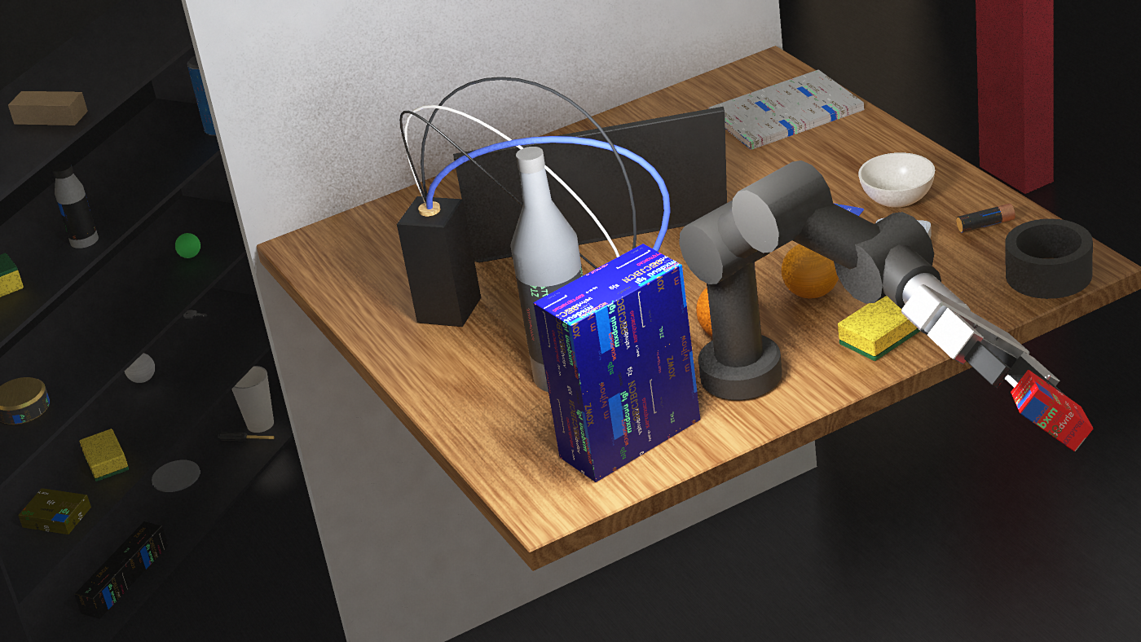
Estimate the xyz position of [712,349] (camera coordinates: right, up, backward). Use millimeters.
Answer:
(164, -32, -2392)

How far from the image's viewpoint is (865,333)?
2386 mm

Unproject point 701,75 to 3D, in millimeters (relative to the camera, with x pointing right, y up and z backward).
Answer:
(191, 358, -3028)

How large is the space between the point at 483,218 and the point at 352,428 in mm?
531

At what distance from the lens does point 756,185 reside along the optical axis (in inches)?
84.81

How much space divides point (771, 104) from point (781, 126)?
67 mm

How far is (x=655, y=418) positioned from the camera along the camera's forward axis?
2.292 meters

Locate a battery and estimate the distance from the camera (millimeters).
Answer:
(985,217), 2581 millimeters

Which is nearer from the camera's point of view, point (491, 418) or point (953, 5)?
point (491, 418)

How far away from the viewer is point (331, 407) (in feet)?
9.753

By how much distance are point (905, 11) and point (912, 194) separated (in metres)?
2.358

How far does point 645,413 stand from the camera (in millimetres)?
2279

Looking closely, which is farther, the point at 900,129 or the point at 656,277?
the point at 900,129

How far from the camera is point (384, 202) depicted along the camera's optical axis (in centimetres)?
284.2

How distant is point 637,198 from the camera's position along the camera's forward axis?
8.615 ft

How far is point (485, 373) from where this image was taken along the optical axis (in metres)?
2.472

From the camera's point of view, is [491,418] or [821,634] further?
[821,634]

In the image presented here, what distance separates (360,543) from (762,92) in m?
0.898
